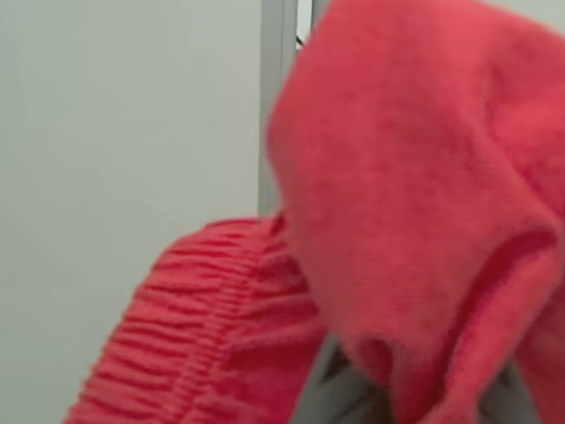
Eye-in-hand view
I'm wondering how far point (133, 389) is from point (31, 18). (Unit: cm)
Just about 51.5 centimeters.

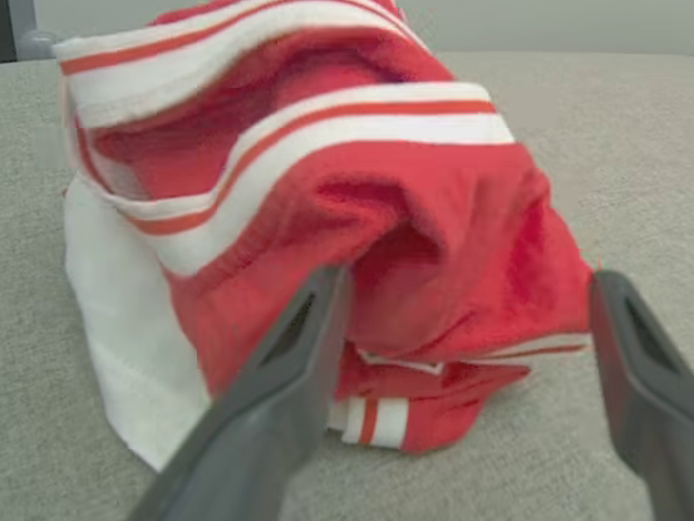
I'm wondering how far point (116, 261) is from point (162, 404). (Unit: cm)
Just about 4.3 centimeters.

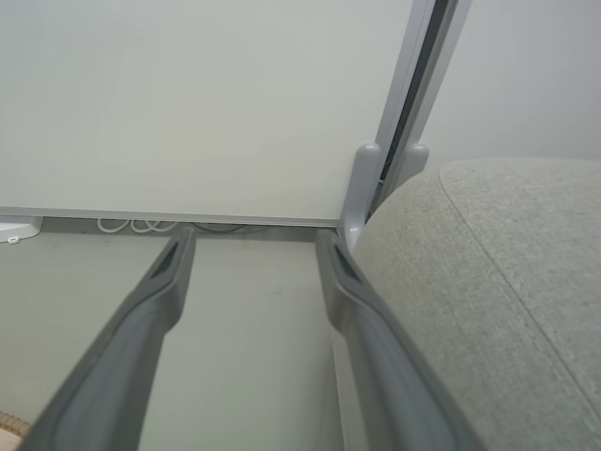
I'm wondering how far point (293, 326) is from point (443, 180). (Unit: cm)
Just about 34.5 centimeters.

